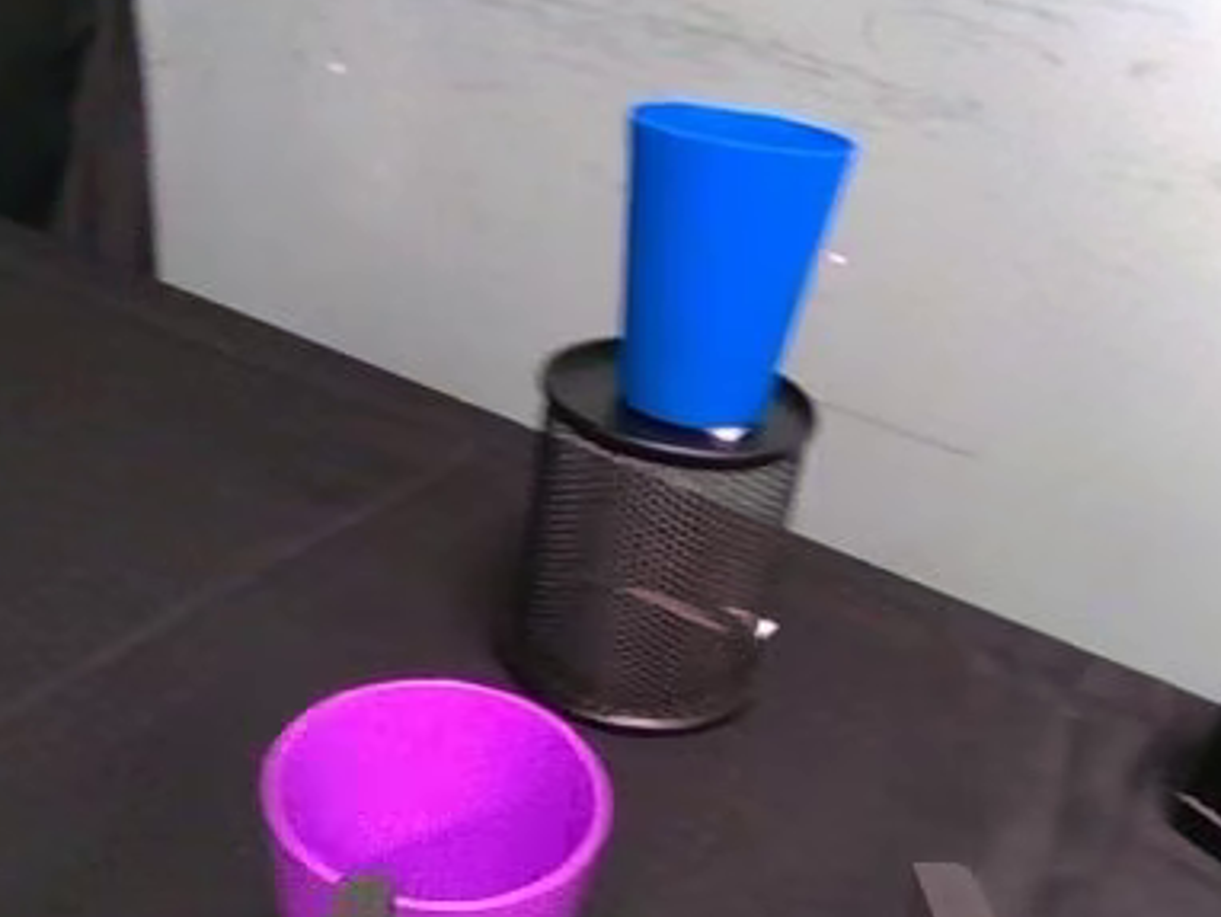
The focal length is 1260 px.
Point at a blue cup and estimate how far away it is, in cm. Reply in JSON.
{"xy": [736, 186], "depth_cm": 32.3}
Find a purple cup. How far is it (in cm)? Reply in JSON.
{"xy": [452, 790], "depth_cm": 26.9}
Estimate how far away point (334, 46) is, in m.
0.914
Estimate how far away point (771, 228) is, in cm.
32.9
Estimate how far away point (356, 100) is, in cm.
91.9
